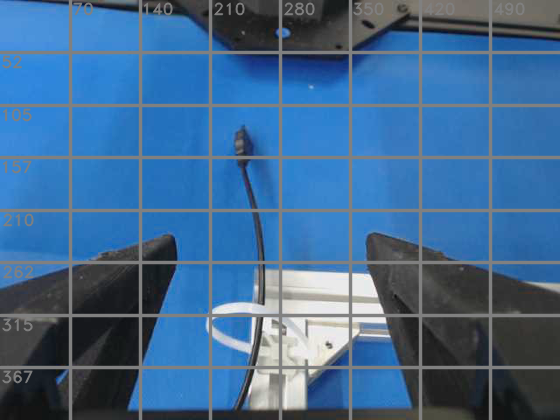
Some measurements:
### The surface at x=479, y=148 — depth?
Estimated at 15.6 inches.

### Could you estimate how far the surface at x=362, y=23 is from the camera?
About 17.9 inches.

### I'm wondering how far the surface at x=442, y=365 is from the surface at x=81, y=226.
The distance is about 10.8 inches.

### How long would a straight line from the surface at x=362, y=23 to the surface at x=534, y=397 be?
16.5 inches or so.

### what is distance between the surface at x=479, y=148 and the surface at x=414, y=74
Looks like 3.2 inches.

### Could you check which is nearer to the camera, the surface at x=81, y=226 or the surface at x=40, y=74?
The surface at x=81, y=226 is closer.

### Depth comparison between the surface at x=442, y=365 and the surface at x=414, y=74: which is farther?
The surface at x=414, y=74 is further away.

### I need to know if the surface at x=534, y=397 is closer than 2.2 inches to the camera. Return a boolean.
False

